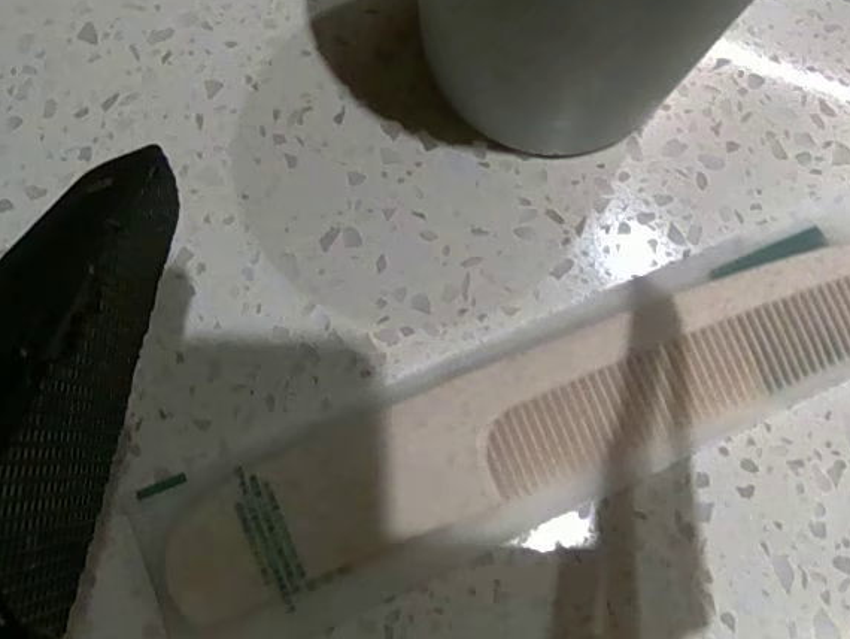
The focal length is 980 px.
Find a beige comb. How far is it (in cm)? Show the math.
Pixel: (574, 417)
Opposite edges: (502, 359), (559, 511)
Size in pixels = sqrt((559 - 502)^2 + (511 - 359)^2) = 162 px
True size ≈ 3.3 cm
Depth = focal length * true size / size in pixels = 980 * 3.3 / 162 = 20.0 cm
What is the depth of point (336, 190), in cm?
21.7
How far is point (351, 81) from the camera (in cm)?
22.5
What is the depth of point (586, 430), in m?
0.201
